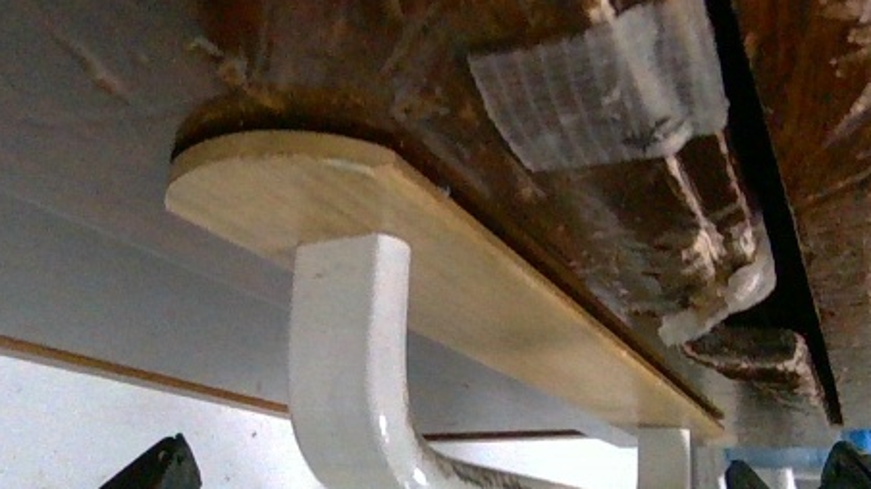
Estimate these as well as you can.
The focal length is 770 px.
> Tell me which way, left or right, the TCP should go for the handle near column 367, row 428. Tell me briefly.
My answer: left.
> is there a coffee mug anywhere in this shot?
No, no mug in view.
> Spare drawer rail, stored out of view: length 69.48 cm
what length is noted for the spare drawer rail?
The spare drawer rail is noted as 69.48 cm long.
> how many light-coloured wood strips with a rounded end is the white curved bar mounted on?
There is one.
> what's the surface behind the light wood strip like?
It's a worn, dark brown wooden surface with scuffs and pale residue on it.
